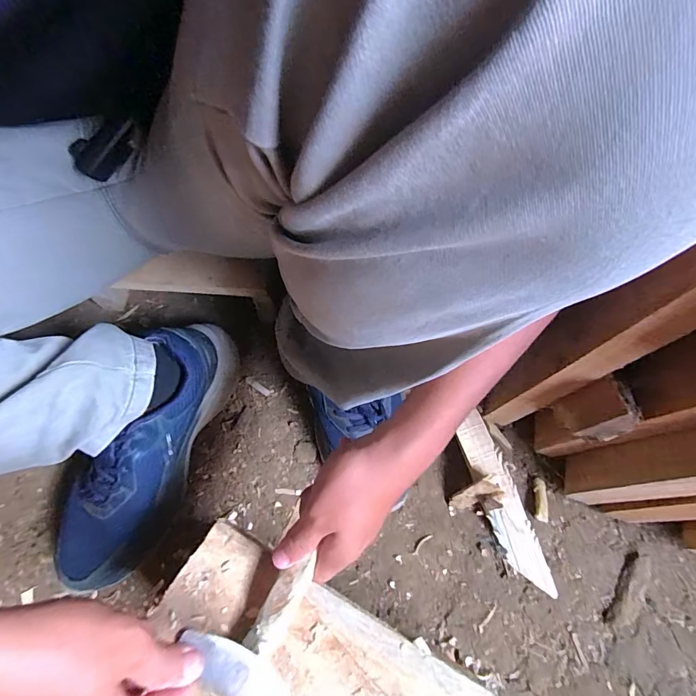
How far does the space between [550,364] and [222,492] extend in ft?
1.24

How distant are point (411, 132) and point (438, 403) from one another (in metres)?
0.20

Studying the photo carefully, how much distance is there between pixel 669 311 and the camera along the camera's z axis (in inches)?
10.60

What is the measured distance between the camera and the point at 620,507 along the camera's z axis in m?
0.44

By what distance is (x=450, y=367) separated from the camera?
7.83 inches

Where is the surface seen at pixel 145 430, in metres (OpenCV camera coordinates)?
(-0.195, 0.080, 0.402)

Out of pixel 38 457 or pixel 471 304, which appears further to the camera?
pixel 38 457

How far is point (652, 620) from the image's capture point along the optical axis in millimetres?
432

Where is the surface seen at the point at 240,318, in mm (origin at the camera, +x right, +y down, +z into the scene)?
(-143, -39, 557)

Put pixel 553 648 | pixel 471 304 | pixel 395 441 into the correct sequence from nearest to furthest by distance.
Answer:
1. pixel 471 304
2. pixel 395 441
3. pixel 553 648

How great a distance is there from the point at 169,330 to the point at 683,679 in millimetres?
618

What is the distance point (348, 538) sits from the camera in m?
0.28

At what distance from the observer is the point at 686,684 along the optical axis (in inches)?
16.08

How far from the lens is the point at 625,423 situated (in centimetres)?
33.5

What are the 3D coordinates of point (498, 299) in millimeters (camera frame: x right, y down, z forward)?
(44, -14, 123)

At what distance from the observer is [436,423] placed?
0.26 m

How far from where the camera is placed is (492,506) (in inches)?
17.68

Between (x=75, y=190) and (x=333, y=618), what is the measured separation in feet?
1.25

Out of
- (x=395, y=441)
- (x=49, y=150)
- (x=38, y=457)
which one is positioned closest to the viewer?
(x=395, y=441)

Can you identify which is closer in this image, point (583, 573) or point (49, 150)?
point (49, 150)

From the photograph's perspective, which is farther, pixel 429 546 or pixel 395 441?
pixel 429 546

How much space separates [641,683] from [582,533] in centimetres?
13.8

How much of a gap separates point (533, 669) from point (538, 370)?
0.30 metres
